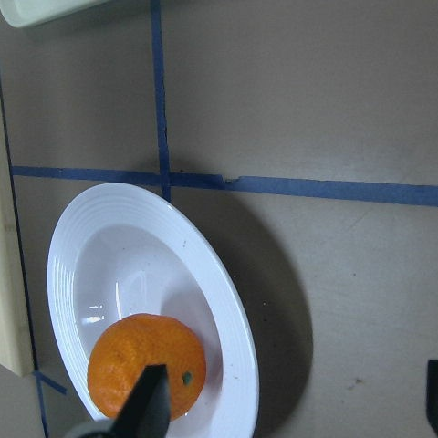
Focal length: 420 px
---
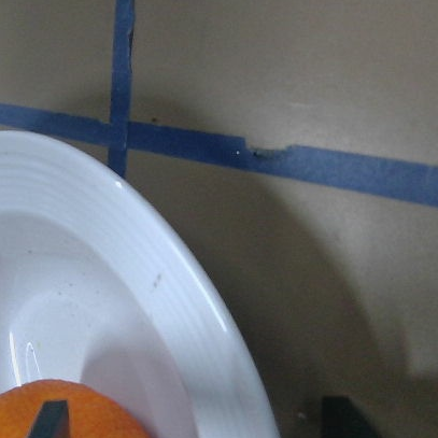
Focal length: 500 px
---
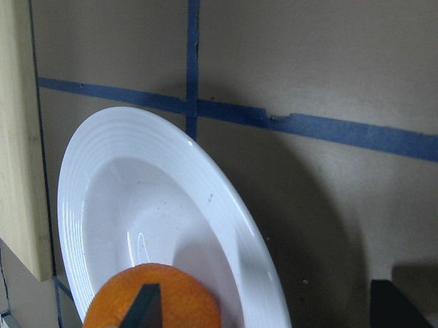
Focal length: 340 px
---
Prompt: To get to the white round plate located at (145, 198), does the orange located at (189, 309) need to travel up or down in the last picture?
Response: Up

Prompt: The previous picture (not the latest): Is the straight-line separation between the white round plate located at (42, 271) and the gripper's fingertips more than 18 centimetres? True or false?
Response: False

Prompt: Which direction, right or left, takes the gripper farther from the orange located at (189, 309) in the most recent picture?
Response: Right

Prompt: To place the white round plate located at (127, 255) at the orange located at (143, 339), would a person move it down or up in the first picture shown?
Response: Down

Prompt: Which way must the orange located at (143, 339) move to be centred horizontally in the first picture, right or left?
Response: Right

